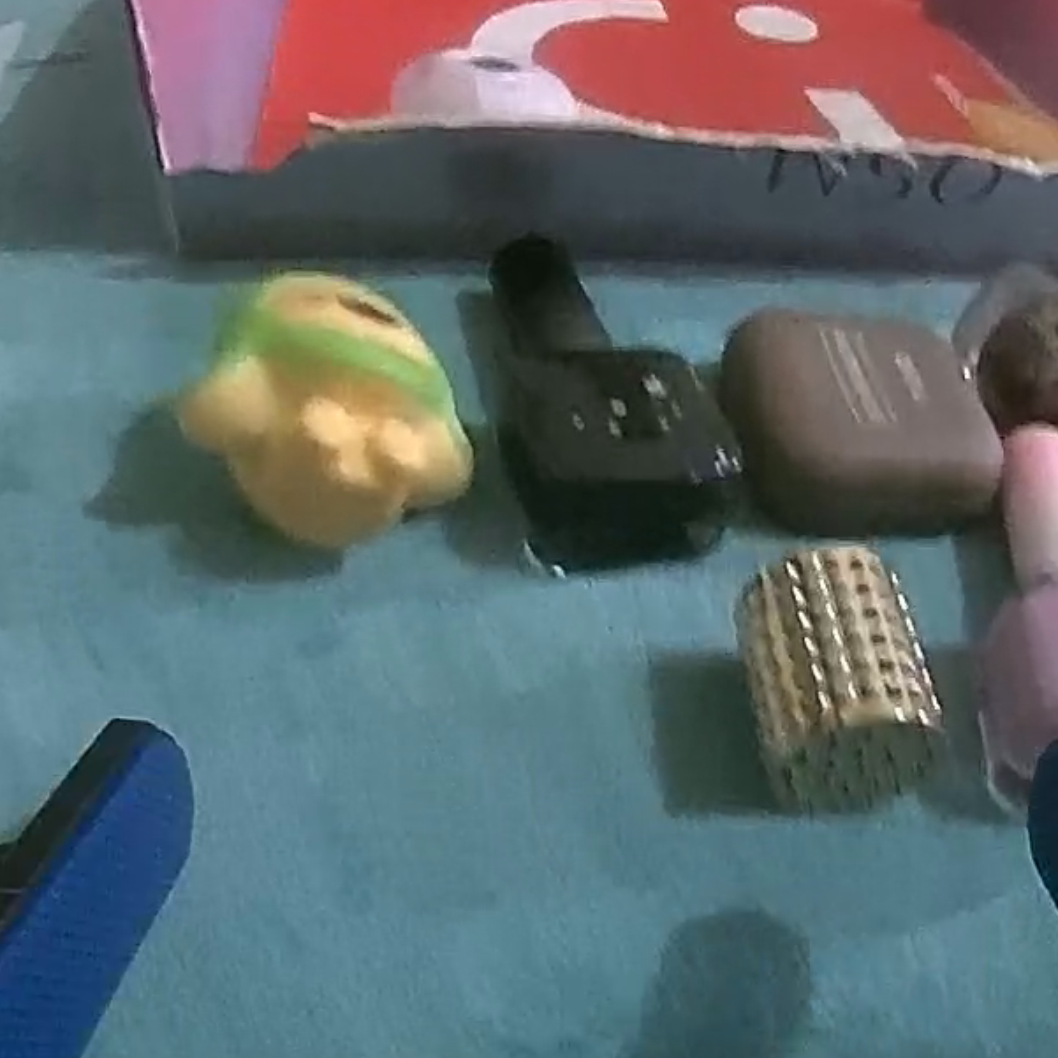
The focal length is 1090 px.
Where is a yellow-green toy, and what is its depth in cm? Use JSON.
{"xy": [324, 402], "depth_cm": 15.4}
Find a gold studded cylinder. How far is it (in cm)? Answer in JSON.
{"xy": [842, 689], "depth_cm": 13.6}
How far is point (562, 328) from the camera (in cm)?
20.1
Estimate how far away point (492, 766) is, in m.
0.145
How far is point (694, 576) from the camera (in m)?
0.178
